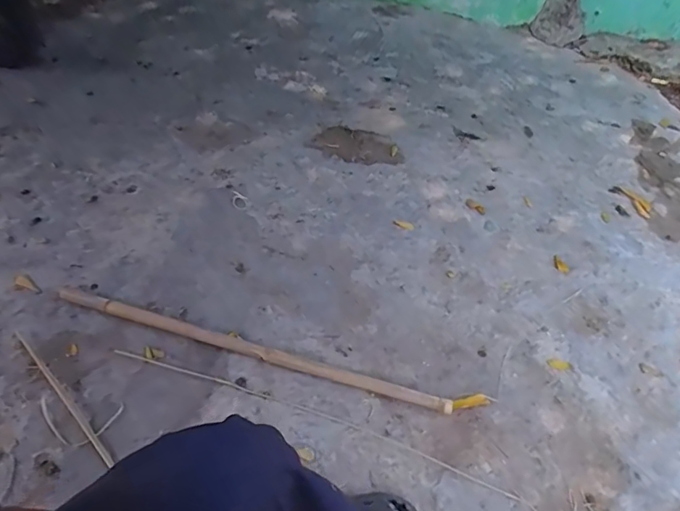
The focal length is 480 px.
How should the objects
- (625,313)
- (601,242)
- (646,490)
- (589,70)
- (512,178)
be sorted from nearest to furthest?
(646,490) → (625,313) → (601,242) → (512,178) → (589,70)

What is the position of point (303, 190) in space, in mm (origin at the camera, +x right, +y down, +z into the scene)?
(-110, -195, 1456)

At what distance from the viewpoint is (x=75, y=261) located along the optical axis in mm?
1322

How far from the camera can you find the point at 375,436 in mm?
980

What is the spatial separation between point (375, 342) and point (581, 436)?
0.467 m

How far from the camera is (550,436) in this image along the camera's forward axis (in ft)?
3.274

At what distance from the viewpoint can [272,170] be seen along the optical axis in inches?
60.43

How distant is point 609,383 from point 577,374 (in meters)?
0.070

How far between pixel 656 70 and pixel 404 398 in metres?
1.845

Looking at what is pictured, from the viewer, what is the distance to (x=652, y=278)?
50.72 inches

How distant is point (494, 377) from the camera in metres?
1.085

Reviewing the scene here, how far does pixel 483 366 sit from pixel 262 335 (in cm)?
51.6

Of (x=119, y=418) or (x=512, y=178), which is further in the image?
(x=512, y=178)

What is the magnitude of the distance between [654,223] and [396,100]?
92.2 cm

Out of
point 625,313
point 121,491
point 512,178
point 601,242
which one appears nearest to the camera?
point 121,491

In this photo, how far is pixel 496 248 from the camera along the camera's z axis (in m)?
1.306

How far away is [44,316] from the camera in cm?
118.5

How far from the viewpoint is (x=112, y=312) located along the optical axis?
3.867 ft

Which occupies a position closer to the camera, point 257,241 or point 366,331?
point 366,331

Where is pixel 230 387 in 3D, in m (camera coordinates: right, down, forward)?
(-0.237, 0.284, 1.046)

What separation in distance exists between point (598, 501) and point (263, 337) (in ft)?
2.485

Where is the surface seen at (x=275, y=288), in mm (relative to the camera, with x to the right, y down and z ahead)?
(-163, 83, 1215)
